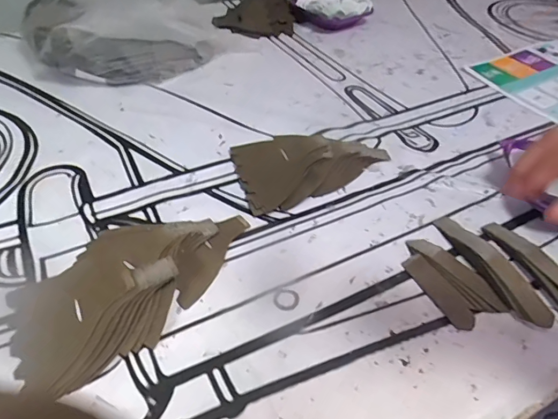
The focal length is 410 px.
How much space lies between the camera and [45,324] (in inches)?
17.39

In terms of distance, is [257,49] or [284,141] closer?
[284,141]

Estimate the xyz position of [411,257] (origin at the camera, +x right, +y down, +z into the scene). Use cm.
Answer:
(16.8, 6.1, 52.3)

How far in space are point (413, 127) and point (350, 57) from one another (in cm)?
23.5

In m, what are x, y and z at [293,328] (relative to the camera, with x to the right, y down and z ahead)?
(0.016, 0.134, 0.463)

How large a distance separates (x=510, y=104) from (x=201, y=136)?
1.750 ft

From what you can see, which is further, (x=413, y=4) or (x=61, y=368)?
(x=413, y=4)

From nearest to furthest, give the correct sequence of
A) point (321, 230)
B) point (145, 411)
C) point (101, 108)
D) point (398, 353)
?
point (145, 411) → point (398, 353) → point (321, 230) → point (101, 108)

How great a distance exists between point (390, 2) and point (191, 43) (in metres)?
0.457

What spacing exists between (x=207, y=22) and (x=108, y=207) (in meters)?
0.578

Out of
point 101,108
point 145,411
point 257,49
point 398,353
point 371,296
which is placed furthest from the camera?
point 257,49

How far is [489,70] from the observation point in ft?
2.486

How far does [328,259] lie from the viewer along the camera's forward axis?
531 millimetres

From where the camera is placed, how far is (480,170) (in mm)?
628

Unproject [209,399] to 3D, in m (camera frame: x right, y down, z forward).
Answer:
(-0.069, 0.188, 0.406)

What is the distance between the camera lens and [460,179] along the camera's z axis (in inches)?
24.38

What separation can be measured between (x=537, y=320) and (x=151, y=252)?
44.9cm

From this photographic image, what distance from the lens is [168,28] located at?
0.808 meters

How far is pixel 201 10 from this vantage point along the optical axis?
3.187 feet

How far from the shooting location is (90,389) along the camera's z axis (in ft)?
1.340

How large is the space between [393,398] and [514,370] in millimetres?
139

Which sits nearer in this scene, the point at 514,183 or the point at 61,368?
the point at 514,183

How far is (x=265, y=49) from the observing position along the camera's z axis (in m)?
0.881
